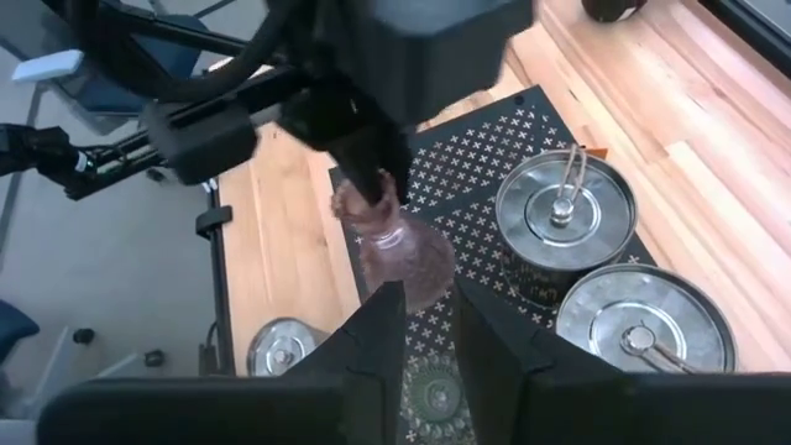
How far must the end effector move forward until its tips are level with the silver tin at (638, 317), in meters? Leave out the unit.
0.074
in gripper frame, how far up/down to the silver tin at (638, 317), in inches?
2.2 down
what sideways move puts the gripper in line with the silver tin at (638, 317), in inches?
4.5 to the right
